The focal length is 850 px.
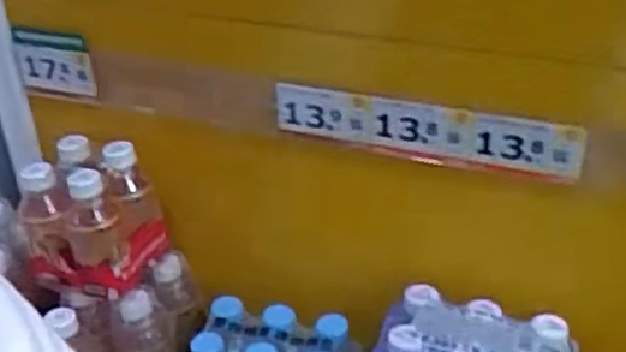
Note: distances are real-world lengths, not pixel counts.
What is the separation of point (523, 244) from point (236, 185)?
0.297m

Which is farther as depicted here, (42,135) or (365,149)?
(42,135)

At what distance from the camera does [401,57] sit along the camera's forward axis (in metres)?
0.733

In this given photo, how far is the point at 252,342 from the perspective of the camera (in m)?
0.820

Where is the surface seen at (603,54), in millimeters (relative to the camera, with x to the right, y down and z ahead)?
(247, -102, 742)

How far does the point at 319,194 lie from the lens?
0.868m

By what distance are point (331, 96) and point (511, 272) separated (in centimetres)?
28.0

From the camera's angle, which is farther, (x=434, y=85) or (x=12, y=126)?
(x=12, y=126)

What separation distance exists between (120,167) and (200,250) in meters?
0.185

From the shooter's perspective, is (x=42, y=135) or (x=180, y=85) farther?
(x=42, y=135)

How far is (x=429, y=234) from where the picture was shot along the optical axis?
0.878m

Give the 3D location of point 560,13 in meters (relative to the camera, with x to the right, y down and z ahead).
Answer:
(0.192, -0.125, 0.680)

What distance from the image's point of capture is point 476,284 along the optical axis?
902mm

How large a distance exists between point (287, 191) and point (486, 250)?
0.210 m

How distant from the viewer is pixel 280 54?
78.1 cm

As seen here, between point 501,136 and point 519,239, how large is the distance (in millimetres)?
184

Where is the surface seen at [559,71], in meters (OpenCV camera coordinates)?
(0.215, -0.090, 0.760)

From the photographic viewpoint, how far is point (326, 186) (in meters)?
0.856

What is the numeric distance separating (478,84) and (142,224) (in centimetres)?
34.4

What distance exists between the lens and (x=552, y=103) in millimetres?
808

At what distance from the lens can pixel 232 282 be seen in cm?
100.9
